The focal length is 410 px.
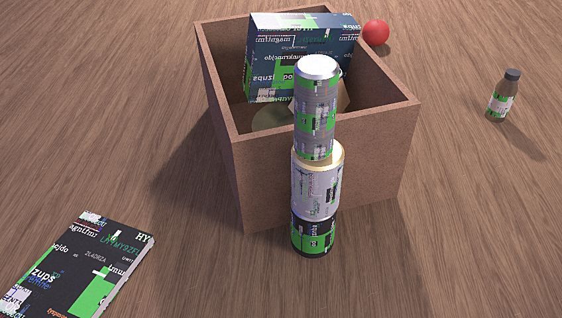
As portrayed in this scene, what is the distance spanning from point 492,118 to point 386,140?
41.4 centimetres

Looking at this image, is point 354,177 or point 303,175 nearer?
point 303,175

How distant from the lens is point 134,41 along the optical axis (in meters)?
1.263

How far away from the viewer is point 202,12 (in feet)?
4.596

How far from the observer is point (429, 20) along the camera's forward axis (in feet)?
4.316

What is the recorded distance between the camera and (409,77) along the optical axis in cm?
108.6

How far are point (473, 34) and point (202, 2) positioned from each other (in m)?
0.902

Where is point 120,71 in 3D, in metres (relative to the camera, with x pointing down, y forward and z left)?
(-0.243, 1.141, 0.443)

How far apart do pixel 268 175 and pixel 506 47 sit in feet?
3.036

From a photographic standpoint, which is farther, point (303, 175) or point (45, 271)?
point (45, 271)

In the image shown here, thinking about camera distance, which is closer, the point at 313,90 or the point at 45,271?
the point at 313,90

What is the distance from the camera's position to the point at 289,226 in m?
0.747

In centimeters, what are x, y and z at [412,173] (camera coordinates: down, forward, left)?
(3.0, 83.3, -26.6)

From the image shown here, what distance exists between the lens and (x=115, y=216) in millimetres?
773

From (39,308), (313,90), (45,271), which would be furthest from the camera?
(45,271)

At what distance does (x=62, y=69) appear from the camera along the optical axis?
1.156 m

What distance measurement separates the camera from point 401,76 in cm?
108.9

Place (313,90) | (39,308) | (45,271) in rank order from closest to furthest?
(313,90), (39,308), (45,271)

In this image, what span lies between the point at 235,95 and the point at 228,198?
30.5 centimetres

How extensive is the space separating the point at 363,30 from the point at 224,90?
1.537ft

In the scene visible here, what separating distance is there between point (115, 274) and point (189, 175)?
0.826ft

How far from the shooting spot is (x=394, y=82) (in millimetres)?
682

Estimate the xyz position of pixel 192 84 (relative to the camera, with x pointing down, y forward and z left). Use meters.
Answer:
(-0.196, 1.086, 0.233)
